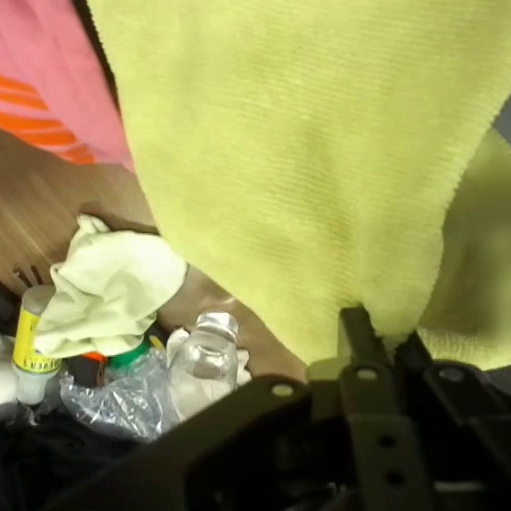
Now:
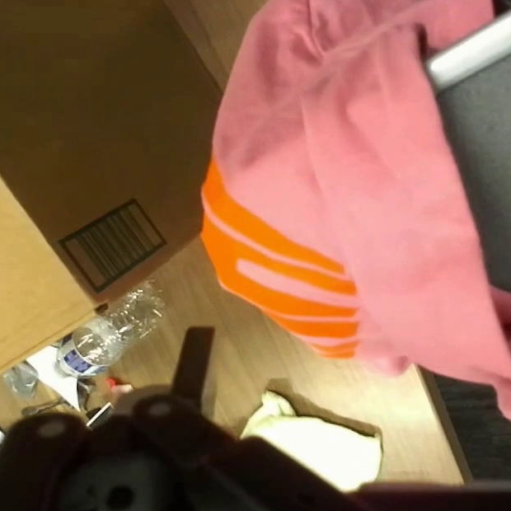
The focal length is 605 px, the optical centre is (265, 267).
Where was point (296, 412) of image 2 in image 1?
[110, 228]
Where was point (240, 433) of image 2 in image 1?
[65, 255]
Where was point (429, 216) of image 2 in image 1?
[73, 54]
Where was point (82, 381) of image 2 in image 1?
out of view
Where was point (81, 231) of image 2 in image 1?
out of view
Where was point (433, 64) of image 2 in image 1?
out of view
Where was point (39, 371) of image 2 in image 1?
out of view
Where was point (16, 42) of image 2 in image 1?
out of view
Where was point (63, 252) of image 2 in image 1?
out of view
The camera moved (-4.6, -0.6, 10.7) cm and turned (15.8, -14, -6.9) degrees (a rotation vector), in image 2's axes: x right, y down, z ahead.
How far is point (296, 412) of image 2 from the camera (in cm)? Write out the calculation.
Same point in image 1: (110, 228)
Lens distortion: small
Corrected for the turn = (110, 228) rotated by (-15.8, 14, 6.9) degrees = (256, 386)
Disparity in x = 256 - 296 = -40 px
Pixels from centre = 256 - 265 = -9 px
Depth = (focal length * move right - pixels from centre * move ahead) / disparity = (605 * (-4.6) - (-9) * 10.7) / (-40) = (-2783 - (-96.3)) / (-40) = -2686.7 / (-40) = 67.2 cm
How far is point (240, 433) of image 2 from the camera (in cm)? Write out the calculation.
Same point in image 1: (65, 255)
Lens distortion: small
Corrected for the turn = (65, 255) rotated by (-15.8, 14, 6.9) degrees = (210, 407)
Disparity in x = 210 - 240 = -30 px
Pixels from centre = 210 - 265 = -55 px
Depth = (focal length * move right - pixels from centre * move ahead) / disparity = (605 * (-4.6) - (-55) * 10.7) / (-30) = (-2783 - (-588.5)) / (-30) = -2194.5 / (-30) = 73.2 cm
